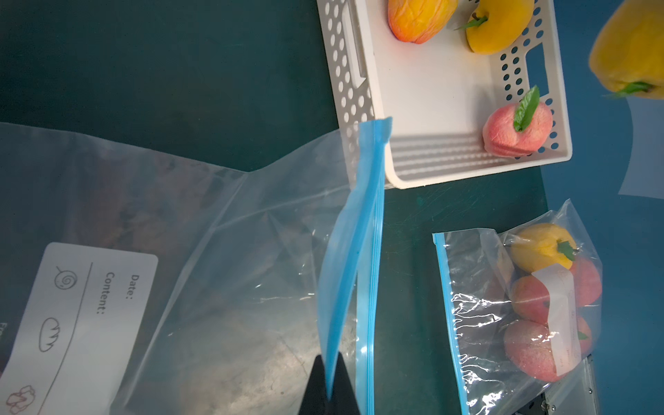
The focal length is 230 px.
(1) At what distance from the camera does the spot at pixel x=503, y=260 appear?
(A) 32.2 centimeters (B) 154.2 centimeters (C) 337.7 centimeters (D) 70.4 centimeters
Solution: A
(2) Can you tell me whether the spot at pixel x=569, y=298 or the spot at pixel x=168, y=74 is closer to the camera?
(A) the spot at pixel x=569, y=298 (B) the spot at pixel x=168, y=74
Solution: B
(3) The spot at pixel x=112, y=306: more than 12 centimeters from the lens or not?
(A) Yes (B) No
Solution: A
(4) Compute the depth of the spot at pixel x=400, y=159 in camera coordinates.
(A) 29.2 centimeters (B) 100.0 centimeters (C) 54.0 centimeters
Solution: A
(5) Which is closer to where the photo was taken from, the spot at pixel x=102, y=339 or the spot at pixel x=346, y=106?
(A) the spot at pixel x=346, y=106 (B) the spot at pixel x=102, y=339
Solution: B
